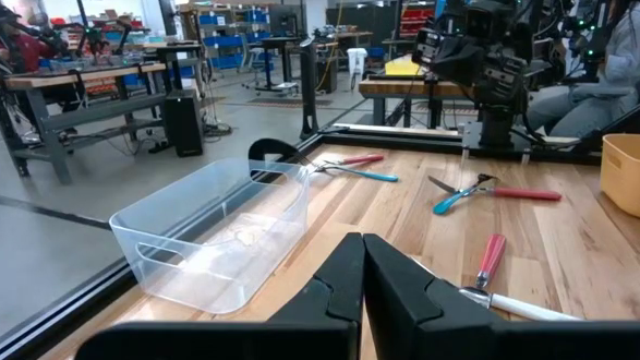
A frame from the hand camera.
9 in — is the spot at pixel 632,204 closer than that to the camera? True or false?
false
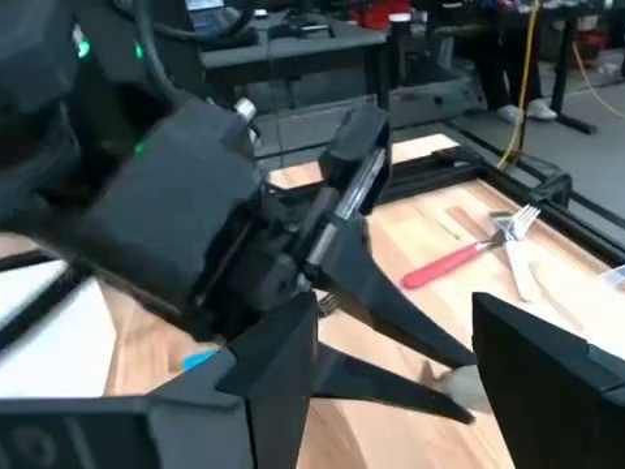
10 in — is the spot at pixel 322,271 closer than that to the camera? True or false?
true
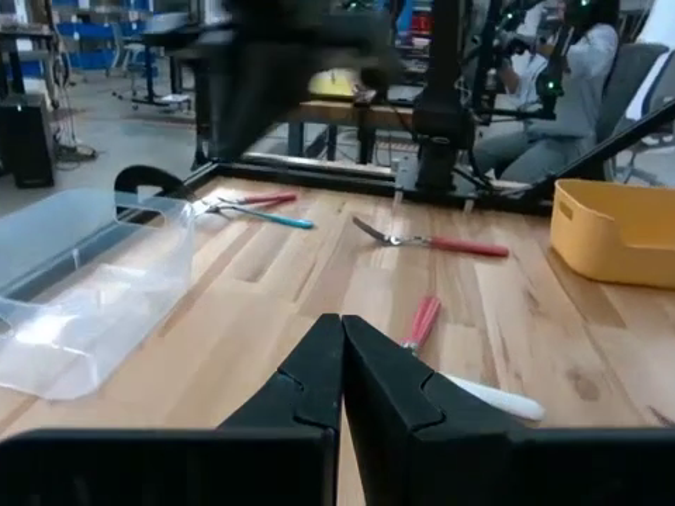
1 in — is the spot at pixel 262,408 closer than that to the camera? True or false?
false
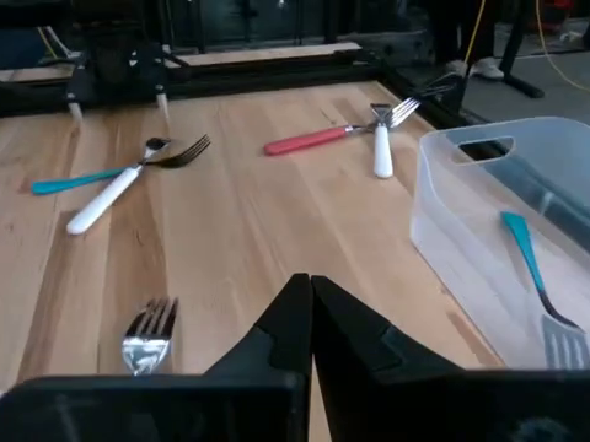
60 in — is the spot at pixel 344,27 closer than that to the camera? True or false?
false
